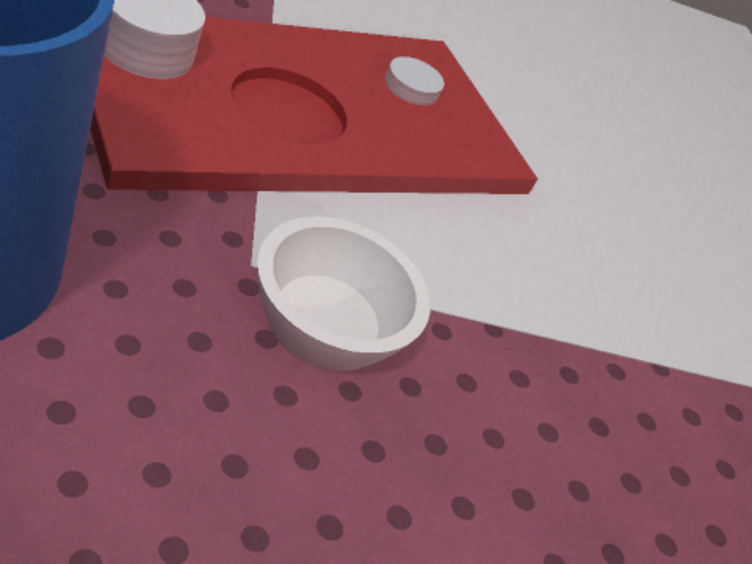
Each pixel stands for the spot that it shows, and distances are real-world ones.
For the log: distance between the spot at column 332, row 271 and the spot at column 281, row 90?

102 mm

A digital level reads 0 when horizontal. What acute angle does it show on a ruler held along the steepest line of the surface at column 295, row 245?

71°

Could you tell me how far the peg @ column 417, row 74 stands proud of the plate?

7 mm

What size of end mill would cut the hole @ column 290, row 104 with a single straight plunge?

47 mm

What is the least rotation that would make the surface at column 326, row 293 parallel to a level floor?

0°

